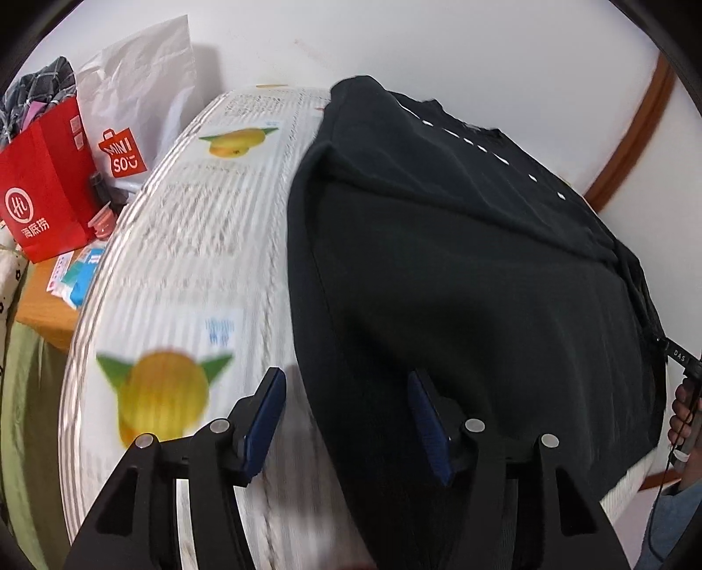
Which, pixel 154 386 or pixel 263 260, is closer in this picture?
pixel 154 386

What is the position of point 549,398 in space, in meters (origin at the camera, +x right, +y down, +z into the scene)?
(0.144, 0.067, 0.145)

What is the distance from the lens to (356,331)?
0.142 metres

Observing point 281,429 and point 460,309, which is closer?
point 281,429

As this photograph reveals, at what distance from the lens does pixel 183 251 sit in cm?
14.9

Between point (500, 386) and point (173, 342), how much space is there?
0.192m

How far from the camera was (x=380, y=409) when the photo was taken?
0.123m

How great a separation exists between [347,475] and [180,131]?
48.8cm

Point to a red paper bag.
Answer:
(48, 193)

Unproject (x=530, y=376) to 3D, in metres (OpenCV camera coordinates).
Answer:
(0.127, 0.050, 0.151)

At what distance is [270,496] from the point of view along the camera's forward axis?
0.095 metres

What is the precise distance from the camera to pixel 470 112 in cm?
40.5

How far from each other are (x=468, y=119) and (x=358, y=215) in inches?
18.20

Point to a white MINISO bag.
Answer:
(131, 109)

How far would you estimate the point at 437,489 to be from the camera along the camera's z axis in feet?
0.344

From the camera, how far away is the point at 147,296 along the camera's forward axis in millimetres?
128

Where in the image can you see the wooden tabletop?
[41,311]

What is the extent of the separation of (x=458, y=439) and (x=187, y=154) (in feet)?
0.983

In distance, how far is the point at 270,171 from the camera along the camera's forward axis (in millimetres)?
206

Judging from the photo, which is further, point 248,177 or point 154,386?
point 248,177
